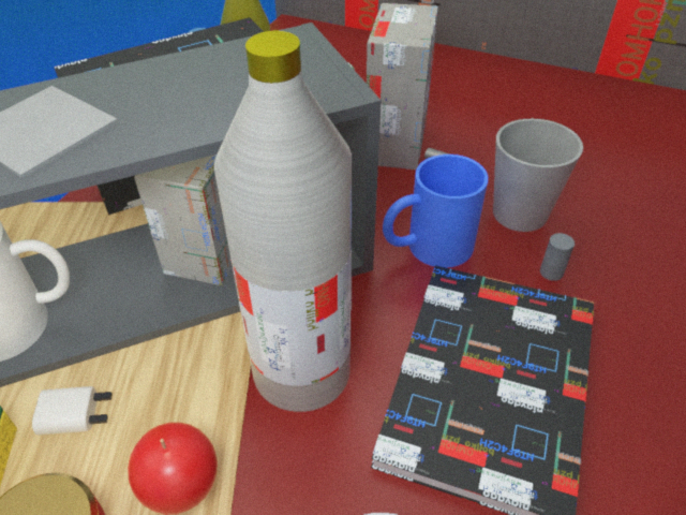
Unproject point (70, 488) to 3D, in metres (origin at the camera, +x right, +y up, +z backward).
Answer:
(-0.199, -0.168, -0.443)

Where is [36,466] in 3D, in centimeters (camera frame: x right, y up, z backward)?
(-24.8, -16.9, -49.2)

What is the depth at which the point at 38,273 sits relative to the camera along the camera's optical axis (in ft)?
2.06

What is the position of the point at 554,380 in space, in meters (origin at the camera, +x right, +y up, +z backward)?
(0.178, -0.103, -0.537)

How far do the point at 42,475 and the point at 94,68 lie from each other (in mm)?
397

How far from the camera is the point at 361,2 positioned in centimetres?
99.9

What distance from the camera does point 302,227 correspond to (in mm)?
382

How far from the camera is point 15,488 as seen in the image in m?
0.44

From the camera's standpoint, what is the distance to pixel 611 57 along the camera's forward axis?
0.90m

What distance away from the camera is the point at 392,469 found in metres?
0.49

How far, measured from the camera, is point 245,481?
1.602 feet

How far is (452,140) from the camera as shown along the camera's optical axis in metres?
0.81

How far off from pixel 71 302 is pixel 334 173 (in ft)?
1.18

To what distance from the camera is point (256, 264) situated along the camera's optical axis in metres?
0.41

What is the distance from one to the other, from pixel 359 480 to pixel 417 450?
0.05 metres

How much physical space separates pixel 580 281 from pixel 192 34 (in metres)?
0.48

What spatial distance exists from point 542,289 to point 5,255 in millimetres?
497

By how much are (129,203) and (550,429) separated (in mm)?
500
